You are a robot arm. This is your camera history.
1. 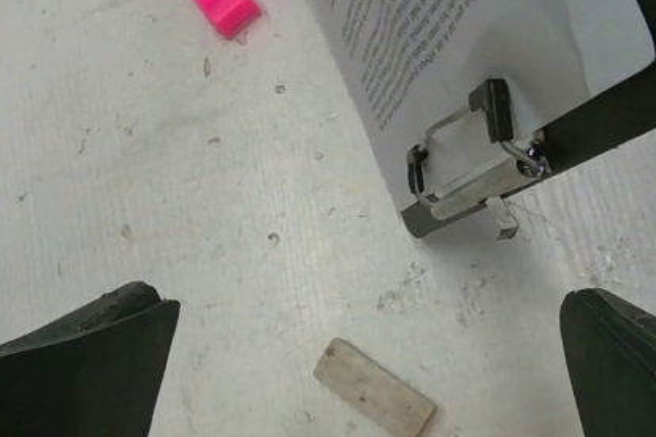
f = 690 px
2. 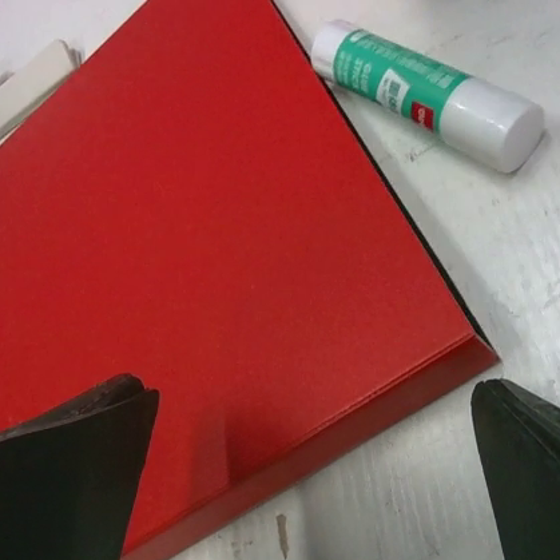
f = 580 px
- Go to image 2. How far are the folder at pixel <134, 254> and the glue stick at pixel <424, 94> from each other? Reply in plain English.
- Best guess: 11.7 cm.
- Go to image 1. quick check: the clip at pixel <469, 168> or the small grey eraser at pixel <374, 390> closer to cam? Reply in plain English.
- The clip, by the look of it.
